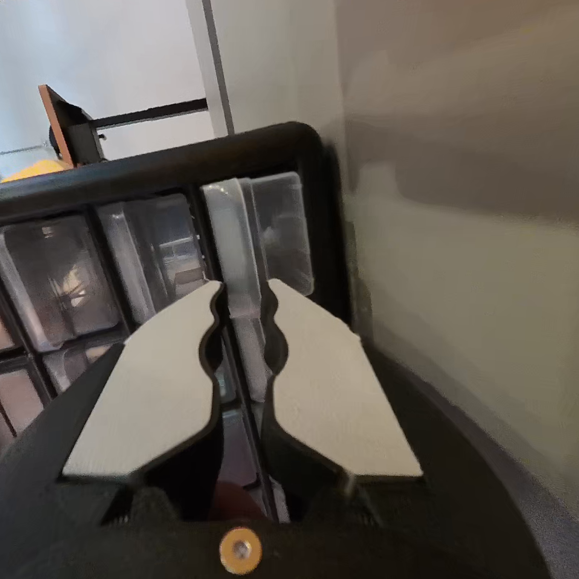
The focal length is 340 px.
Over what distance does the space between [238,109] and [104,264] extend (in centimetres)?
23.4

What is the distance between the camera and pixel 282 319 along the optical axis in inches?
4.05

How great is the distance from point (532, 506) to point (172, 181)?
0.516ft

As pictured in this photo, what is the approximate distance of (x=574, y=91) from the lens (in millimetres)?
70

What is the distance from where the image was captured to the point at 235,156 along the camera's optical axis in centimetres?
14.3

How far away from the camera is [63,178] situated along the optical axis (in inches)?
4.98

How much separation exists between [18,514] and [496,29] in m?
0.128

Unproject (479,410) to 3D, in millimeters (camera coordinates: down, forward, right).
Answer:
(37, 109, 55)

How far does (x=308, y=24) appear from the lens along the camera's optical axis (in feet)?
0.513

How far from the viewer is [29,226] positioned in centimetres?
13.2

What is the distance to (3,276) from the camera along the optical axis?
134 mm

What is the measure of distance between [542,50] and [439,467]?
0.078 m

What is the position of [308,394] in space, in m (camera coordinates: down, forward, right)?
(0.024, 0.079, 0.003)

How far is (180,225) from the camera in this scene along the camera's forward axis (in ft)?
0.508

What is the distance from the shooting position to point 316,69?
0.522ft

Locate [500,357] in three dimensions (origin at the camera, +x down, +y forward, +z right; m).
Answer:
(0.018, 0.097, 0.054)
